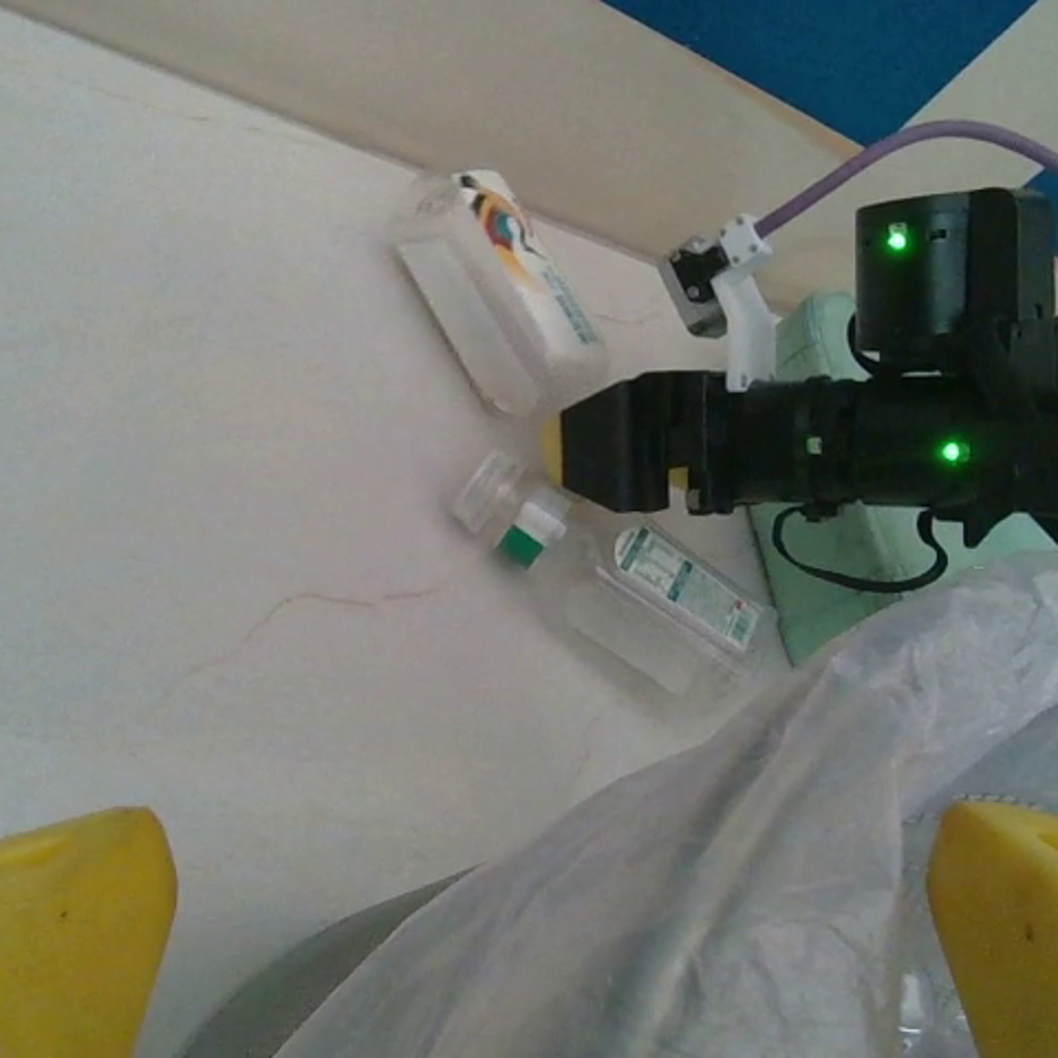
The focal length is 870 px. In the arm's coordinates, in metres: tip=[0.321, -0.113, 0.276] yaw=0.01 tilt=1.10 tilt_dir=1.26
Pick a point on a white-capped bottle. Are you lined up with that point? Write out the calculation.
White-capped bottle: pixel (618, 585)
Going straight down, the gripper lands at: (138, 992)
Gap right in the image: about 0.175 m
Gap up in the image: about 0.179 m
Image right, in the arm's axes = (cos(yaw), sin(yaw)) = (cos(0.01), sin(0.01)) = (1.000, 0.010)
Image up, in the arm's axes = (-sin(yaw), cos(yaw)) = (-0.010, 1.000)
Move = gap right * image right + gap up * image up = 0.175 * (1.000, 0.010) + 0.179 * (-0.010, 1.000) = (0.173, 0.181) m
Goal = tip + move = (0.321, -0.113) + (0.173, 0.181) = (0.494, 0.068) m
Distance to move = sqrt(0.173^2 + 0.181^2) = 0.250 m
Lined up (within 0.02 m)? 0.250 >= 0.02, so no
